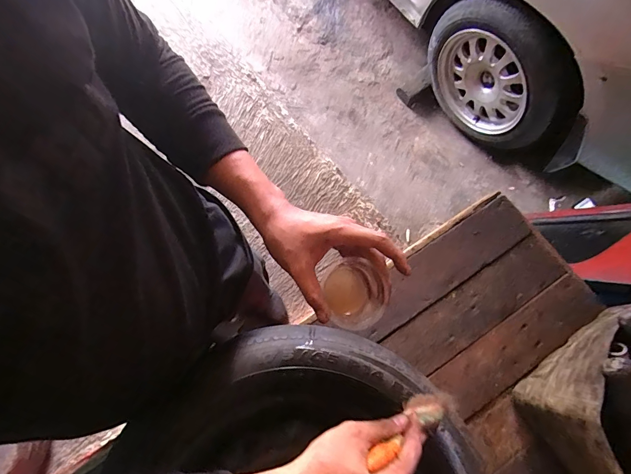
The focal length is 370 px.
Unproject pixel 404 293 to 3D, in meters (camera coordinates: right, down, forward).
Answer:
(0.167, 0.106, 0.699)

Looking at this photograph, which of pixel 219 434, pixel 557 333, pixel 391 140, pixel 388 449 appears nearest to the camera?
pixel 388 449

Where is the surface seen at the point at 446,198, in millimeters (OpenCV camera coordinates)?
(531, -158, 1509)

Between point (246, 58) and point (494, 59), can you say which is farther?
point (246, 58)

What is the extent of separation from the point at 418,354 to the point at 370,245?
0.398m

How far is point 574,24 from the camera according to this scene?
1.006m

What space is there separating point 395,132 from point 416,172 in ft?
0.651

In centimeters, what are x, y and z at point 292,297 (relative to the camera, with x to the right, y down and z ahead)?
(-8.3, 21.8, 134.3)

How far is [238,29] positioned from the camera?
1710 mm

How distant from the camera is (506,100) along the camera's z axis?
133.1 cm

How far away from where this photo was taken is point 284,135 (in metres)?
1.468

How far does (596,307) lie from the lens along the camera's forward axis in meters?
0.690

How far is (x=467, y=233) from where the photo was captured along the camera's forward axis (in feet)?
2.382

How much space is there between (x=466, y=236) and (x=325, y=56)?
1.309 m

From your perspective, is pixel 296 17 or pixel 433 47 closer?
pixel 433 47

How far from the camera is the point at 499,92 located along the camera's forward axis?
4.359 feet

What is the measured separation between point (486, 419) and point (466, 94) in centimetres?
121.0

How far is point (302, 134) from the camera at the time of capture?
1461mm

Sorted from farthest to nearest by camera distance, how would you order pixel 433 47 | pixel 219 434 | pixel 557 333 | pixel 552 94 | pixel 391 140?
pixel 391 140 > pixel 433 47 > pixel 552 94 > pixel 557 333 > pixel 219 434

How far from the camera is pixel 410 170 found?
1.576 meters

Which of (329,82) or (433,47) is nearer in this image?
(433,47)

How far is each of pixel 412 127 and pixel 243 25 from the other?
909mm

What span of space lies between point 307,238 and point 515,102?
1260 millimetres
